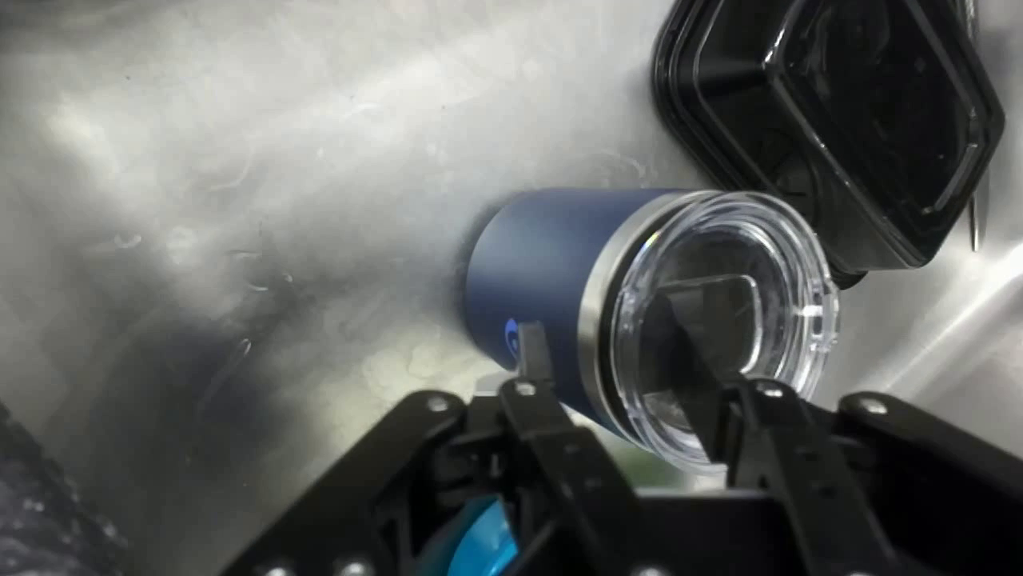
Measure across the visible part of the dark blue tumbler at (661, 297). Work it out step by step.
True size ≈ 13.7 cm
Endpoints: (499, 212), (816, 379)
Size in pixels = √((816 - 499)² + (379 - 212)²) = 358 px
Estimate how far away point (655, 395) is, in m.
0.178
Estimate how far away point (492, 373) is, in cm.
27.6
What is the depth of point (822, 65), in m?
0.272
